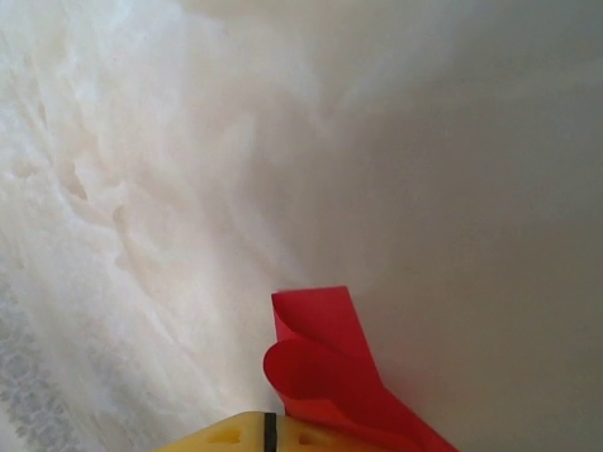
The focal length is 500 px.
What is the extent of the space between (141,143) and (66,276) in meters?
0.079

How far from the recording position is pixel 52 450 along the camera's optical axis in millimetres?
292

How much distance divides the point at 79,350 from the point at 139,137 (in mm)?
110

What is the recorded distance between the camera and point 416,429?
0.069 meters

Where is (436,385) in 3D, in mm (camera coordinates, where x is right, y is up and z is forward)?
(17, -20, 63)

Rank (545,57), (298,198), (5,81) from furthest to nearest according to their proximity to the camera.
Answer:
(5,81), (298,198), (545,57)

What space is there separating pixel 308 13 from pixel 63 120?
77mm

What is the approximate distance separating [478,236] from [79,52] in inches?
3.26

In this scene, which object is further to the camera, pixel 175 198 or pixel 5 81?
pixel 5 81

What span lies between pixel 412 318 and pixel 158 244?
5.8 cm

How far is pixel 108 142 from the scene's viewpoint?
100mm

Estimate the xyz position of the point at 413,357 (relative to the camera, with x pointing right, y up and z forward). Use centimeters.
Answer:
(1.4, -1.7, 6.4)

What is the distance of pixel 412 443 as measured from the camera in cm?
7.0

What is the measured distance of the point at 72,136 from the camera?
111mm

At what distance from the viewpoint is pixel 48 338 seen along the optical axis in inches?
7.64

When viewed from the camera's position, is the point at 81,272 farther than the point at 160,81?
Yes

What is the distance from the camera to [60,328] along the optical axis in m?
0.176

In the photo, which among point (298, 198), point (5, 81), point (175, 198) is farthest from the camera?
point (5, 81)

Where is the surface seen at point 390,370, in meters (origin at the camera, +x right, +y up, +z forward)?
(0.012, -0.020, 0.068)

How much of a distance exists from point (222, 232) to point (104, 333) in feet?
0.271

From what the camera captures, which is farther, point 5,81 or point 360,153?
point 5,81

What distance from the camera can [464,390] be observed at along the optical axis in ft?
0.199

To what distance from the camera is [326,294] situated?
7.1cm
